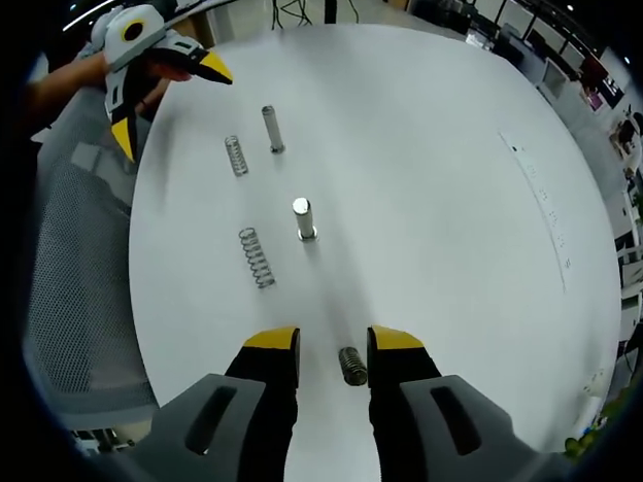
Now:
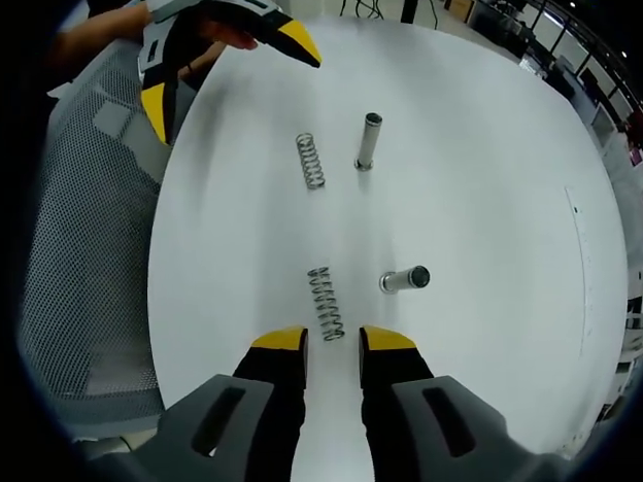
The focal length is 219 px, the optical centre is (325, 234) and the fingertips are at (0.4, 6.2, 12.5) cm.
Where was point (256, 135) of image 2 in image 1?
[199, 147]
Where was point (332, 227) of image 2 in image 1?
[256, 201]
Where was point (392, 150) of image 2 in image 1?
[309, 135]
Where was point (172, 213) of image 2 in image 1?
[144, 228]
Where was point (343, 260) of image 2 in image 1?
[268, 227]
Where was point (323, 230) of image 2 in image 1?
[249, 205]
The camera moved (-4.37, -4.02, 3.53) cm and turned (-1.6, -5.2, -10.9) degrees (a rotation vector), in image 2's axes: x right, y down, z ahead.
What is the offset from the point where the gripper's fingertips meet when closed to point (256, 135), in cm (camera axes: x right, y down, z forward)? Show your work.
Match in image 1: (199, 147)
Lens distortion: too large to triangulate
Depth: about 19.5 cm
Right of the camera: about -6.9 cm
Down from the camera: about -9.9 cm
From the fingertips = (right, down, depth) - fingertips = (-6.9, -9.9, 19.5) - (0.4, 6.2, 12.5) = (-7.3, -16.1, 7.0) cm
Between the fingers? no
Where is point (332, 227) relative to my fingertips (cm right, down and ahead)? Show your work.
Match in image 1: (256, 201)
Lens distortion: small
Corrected for the turn = (256, 201) rotated by (1.6, 5.2, 10.9) degrees = (285, 185)
Shift in x = 285 - 332 = -47 px
Pixels from centre = 285 - 325 = -40 px
Depth = (focal length * move right - pixels from centre * move ahead) / shift = (219 * (-4.37) - (-40) * 3.53) / (-47) = (-957.03 - (-141.2)) / (-47) = -815.83 / (-47) = 17.4 cm
Right of the camera = (x - centre x) * depth / focal length = (332 - 325) * 17.4 / 219 = 0.6 cm
Down from the camera = (y - centre y) * depth / focal length = (227 - 234) * 17.4 / 219 = -0.6 cm
From the fingertips = (right, down, depth) - fingertips = (0.6, -0.6, 17.4) - (0.4, 6.2, 12.5) = (0.2, -6.8, 4.9) cm
Between the fingers? no
